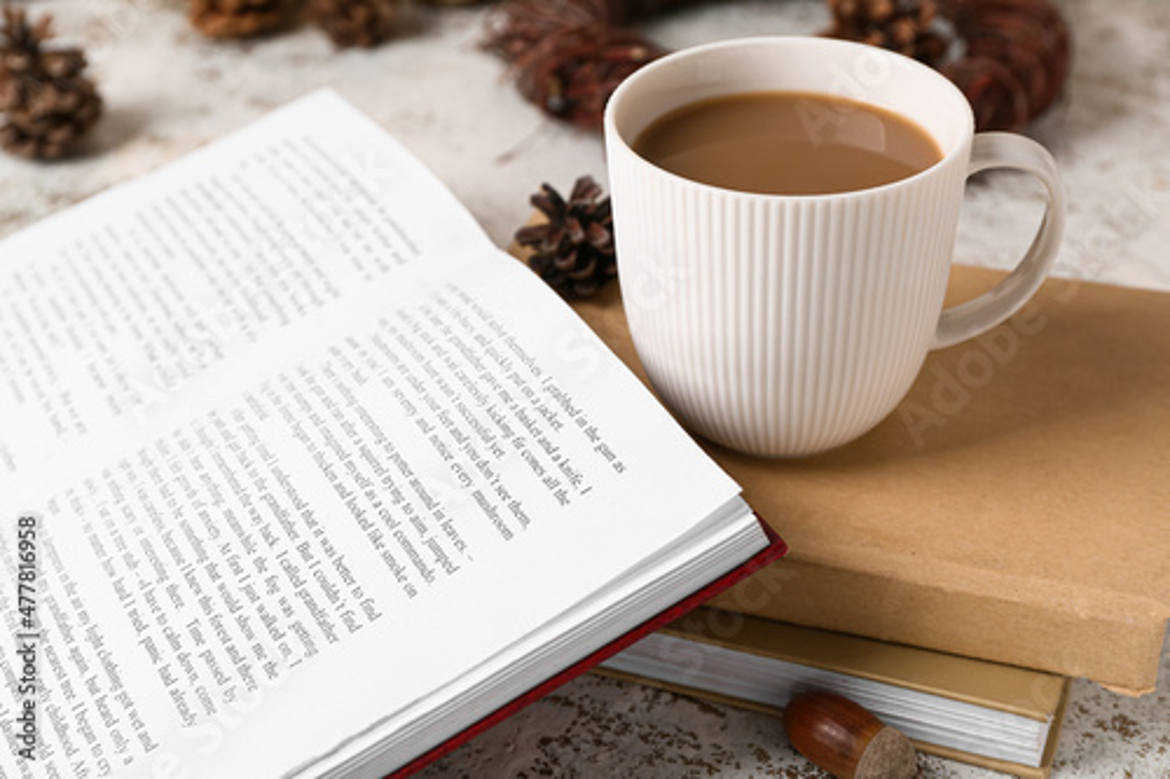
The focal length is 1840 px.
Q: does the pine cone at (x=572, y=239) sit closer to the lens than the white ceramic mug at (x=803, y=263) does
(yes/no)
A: no
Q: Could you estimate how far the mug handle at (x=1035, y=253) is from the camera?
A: 18.2 in
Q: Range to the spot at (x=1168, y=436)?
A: 18.1 in
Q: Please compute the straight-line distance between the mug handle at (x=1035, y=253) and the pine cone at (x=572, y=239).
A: 5.0 in
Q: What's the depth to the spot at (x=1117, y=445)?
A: 18.0 in
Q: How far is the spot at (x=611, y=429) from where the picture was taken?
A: 17.0 in
